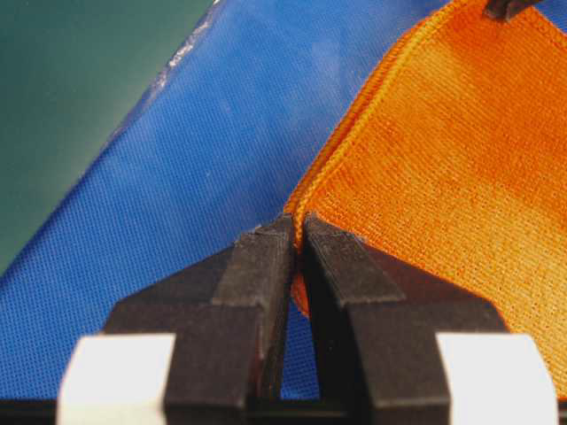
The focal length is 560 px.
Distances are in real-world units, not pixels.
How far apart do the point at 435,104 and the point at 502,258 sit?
58 mm

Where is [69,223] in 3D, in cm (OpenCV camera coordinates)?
(-7.4, 0.5, 20.5)

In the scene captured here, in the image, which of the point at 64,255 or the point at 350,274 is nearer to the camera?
the point at 350,274

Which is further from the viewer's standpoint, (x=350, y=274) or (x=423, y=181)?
(x=423, y=181)

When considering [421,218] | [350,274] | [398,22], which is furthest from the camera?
[398,22]

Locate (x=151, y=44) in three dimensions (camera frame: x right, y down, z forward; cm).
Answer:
(-5.0, -6.8, 23.1)

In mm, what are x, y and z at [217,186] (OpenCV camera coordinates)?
(-21, -8, 209)

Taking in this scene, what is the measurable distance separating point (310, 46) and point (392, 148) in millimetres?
64

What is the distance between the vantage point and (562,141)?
20.0 centimetres

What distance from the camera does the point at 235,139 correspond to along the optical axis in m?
0.216

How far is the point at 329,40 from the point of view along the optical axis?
232 mm

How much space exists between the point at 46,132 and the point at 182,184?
0.187ft

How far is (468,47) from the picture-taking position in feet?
0.669

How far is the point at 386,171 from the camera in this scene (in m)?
0.193

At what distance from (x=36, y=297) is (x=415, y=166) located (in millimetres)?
138

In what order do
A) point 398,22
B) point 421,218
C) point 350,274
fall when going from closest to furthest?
point 350,274, point 421,218, point 398,22

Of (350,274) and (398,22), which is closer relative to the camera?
(350,274)

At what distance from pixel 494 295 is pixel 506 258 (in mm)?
13

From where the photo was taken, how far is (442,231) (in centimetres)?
19.1

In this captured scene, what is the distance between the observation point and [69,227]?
204 mm

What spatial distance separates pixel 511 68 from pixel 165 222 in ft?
0.451

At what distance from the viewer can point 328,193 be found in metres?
0.188

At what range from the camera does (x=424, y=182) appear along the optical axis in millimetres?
194
